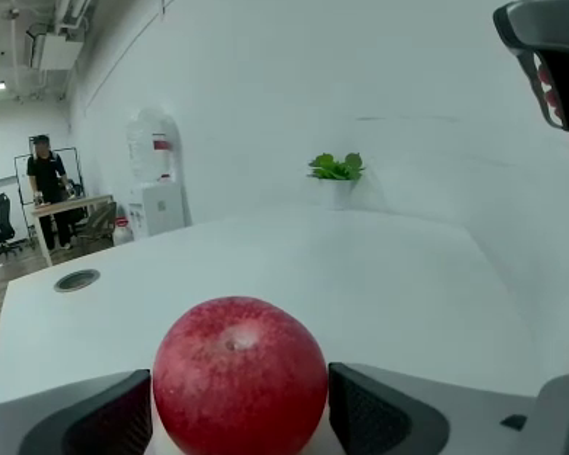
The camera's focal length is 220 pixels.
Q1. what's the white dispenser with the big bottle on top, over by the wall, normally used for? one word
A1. Drinking

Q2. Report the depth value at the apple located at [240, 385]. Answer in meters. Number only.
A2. 0.067

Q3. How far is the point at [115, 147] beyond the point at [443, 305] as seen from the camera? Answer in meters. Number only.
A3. 1.670

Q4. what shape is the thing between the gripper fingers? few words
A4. Round, roughly a sphere

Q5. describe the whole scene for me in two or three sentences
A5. A gripper with dark fingers is at a red, round fruit above a white tabletop. A small green potted plant stands near the white wall at the back of the table. On the left, a person in dark clothes stands by another table, with a water dispenser nearer the wall.

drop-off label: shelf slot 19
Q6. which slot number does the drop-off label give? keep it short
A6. Slot 19

